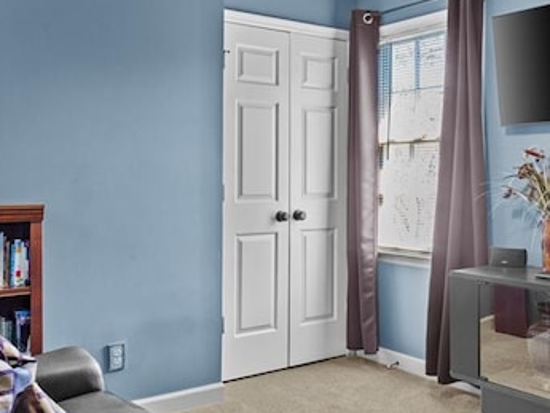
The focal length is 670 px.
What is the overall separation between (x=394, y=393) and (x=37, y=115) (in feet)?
7.89

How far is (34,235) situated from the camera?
295 cm

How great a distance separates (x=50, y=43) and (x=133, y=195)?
0.83 metres

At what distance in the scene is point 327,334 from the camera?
4.57 m

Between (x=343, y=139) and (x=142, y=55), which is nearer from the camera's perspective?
(x=142, y=55)

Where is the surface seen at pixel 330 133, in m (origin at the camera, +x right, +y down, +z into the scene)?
(0.38, -0.50, 4.52)

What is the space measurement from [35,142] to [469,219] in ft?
7.49

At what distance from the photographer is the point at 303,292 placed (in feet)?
14.7

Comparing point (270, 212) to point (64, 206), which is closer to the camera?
point (64, 206)

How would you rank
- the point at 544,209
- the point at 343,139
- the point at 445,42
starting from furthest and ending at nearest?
the point at 343,139
the point at 445,42
the point at 544,209

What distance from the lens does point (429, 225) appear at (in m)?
4.16

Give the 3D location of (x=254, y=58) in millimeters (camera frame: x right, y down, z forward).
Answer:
(-125, -926, 4164)

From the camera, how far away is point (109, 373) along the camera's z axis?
11.5 feet

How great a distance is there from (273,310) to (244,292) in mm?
247

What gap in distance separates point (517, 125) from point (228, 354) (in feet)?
7.18

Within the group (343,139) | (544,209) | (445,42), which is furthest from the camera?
(343,139)

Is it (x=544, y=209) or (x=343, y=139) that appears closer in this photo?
(x=544, y=209)

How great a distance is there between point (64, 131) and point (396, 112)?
81.6 inches

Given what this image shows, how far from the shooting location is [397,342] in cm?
434

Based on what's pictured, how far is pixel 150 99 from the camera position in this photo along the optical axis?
3.55 meters

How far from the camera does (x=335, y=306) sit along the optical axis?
15.1 ft

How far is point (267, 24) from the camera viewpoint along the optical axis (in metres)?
4.17

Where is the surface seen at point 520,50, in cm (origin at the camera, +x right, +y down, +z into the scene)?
(127, -81, 333)
